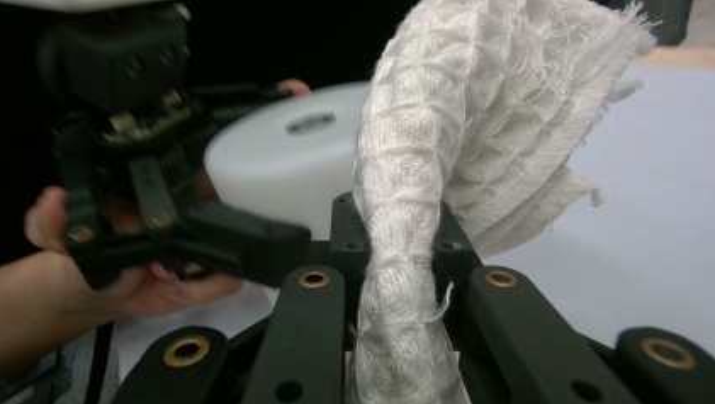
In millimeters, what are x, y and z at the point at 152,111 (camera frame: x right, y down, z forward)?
(-100, -44, 179)

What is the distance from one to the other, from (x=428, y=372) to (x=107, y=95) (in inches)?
6.64

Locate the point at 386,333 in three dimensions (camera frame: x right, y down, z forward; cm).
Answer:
(0.5, 2.5, 7.0)

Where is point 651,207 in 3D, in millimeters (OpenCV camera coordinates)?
(175, 4, 219)

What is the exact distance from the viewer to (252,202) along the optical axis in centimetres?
14.5

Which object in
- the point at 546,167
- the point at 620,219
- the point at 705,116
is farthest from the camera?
the point at 705,116

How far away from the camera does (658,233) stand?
0.670 ft

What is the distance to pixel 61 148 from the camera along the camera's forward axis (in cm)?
16.0

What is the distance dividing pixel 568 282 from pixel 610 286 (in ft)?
0.063

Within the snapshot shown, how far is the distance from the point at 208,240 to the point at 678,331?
20.5cm

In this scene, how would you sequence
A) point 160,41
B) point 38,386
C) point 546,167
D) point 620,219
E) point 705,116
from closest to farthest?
point 546,167 < point 160,41 < point 620,219 < point 705,116 < point 38,386

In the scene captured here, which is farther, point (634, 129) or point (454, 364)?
point (634, 129)

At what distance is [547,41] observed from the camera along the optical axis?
0.303 feet

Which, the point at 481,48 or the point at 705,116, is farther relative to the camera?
the point at 705,116

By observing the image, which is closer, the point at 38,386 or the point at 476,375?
the point at 476,375

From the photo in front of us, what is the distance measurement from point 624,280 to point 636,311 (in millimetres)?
18

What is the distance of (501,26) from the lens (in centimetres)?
8.8

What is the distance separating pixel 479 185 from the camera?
108 mm

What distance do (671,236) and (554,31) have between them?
0.572ft

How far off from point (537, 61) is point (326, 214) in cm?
8.6

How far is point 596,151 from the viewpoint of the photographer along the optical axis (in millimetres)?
271

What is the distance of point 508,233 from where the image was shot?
0.404 feet

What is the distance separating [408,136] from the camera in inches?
3.25
